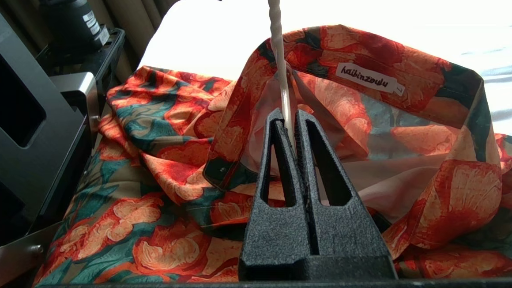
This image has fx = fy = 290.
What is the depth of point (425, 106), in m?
0.216
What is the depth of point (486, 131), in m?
0.187
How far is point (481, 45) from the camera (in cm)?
41.7
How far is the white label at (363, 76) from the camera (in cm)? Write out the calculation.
Physical size ≈ 5.3 cm
Edge pixels: (337, 67), (403, 90)
Size in the image = √((403 − 337)² + (90 − 67)²) = 70 px
Depth = focal length × physical size / size in the image = 290 × 5.3 / 70 = 22.0 cm
